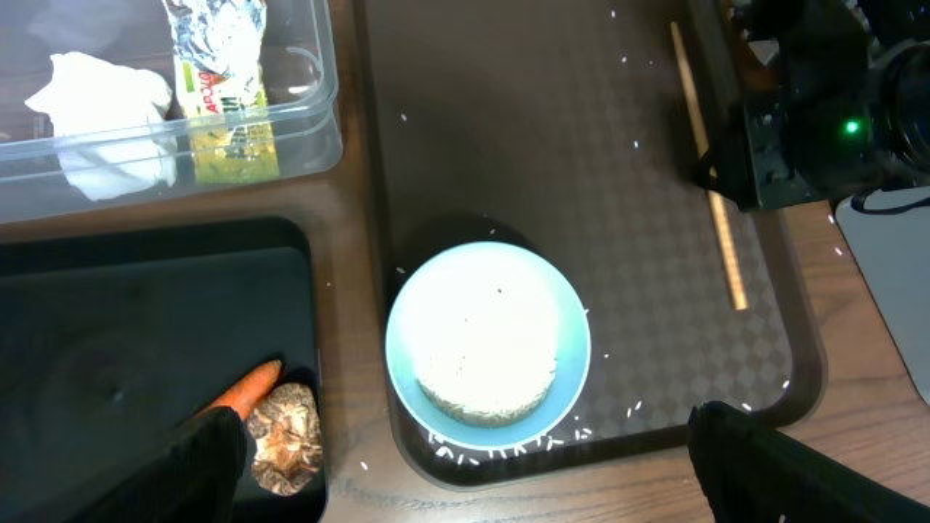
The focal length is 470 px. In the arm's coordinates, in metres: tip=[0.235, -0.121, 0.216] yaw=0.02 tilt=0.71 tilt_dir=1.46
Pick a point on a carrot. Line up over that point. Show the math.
Carrot: pixel (253, 387)
Where the gripper would land: (429, 395)
Gap right in the picture ~ -0.106 m
Gap up in the picture ~ 0.005 m
Picture right, in the arm's axes = (cos(yaw), sin(yaw)) = (cos(0.02), sin(0.02)) = (1.000, 0.020)
Picture up, in the arm's axes = (-sin(yaw), cos(yaw)) = (-0.020, 1.000)
Move = gap right * picture right + gap up * picture up = -0.106 * (1.000, 0.020) + 0.005 * (-0.020, 1.000) = (-0.106, 0.003) m
New position = tip + move = (0.235, -0.121) + (-0.106, 0.003) = (0.129, -0.118) m
Distance to move = sqrt((-0.106)**2 + 0.003**2) = 0.106 m
Lined up to begin with (within 0.02 m)? 0.106 >= 0.02, so no
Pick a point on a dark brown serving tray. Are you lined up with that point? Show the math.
Dark brown serving tray: pixel (534, 153)
Where the gripper would land: (429, 395)
Gap right in the picture ~ 0.074 m
Gap up in the picture ~ 0.175 m
Picture right, in the arm's axes = (cos(yaw), sin(yaw)) = (cos(0.02), sin(0.02)) = (1.000, 0.020)
Picture up, in the arm's axes = (-sin(yaw), cos(yaw)) = (-0.020, 1.000)
Move = gap right * picture right + gap up * picture up = 0.074 * (1.000, 0.020) + 0.175 * (-0.020, 1.000) = (0.070, 0.176) m
New position = tip + move = (0.235, -0.121) + (0.070, 0.176) = (0.305, 0.055) m
Distance to move = sqrt(0.070**2 + 0.176**2) = 0.189 m
Lined up (within 0.02 m)? 0.189 >= 0.02, so no
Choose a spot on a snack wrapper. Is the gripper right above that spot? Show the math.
Snack wrapper: pixel (218, 26)
Where the gripper would land: (429, 395)
Gap right in the picture ~ -0.133 m
Gap up in the picture ~ 0.213 m
Picture right, in the arm's axes = (cos(yaw), sin(yaw)) = (cos(0.02), sin(0.02)) = (1.000, 0.020)
Picture up, in the arm's axes = (-sin(yaw), cos(yaw)) = (-0.020, 1.000)
Move = gap right * picture right + gap up * picture up = -0.133 * (1.000, 0.020) + 0.213 * (-0.020, 1.000) = (-0.137, 0.210) m
New position = tip + move = (0.235, -0.121) + (-0.137, 0.210) = (0.098, 0.089) m
Distance to move = sqrt((-0.137)**2 + 0.210**2) = 0.251 m
Lined up (within 0.02 m)? 0.251 >= 0.02, so no
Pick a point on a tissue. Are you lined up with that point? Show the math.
Tissue: pixel (102, 96)
Where the gripper would land: (429, 395)
Gap right in the picture ~ -0.225 m
Gap up in the picture ~ 0.194 m
Picture right, in the arm's axes = (cos(yaw), sin(yaw)) = (cos(0.02), sin(0.02)) = (1.000, 0.020)
Picture up, in the arm's axes = (-sin(yaw), cos(yaw)) = (-0.020, 1.000)
Move = gap right * picture right + gap up * picture up = -0.225 * (1.000, 0.020) + 0.194 * (-0.020, 1.000) = (-0.229, 0.190) m
New position = tip + move = (0.235, -0.121) + (-0.229, 0.190) = (0.006, 0.069) m
Distance to move = sqrt((-0.229)**2 + 0.190**2) = 0.298 m
Lined up (within 0.02 m)? 0.298 >= 0.02, so no
